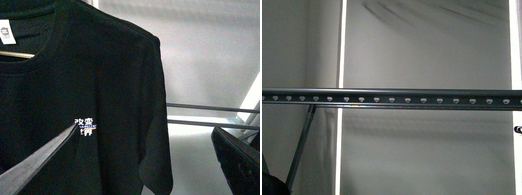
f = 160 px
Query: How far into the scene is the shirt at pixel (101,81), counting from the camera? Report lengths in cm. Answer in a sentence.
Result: The shirt at pixel (101,81) appears at a camera distance of 26.1 cm.
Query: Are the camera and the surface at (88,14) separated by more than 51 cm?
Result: no
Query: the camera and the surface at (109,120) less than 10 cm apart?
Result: no
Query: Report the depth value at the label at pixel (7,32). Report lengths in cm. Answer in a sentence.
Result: The range from the camera to the label at pixel (7,32) is 23.5 cm.
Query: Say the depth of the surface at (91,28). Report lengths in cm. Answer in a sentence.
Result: From the lens, the surface at (91,28) is about 22.6 cm away.
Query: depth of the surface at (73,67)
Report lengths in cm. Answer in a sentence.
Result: The surface at (73,67) is at a depth of 23.9 cm.
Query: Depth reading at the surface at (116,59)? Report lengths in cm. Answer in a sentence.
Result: Seen from the camera, the surface at (116,59) lies at a depth of 25.1 cm.
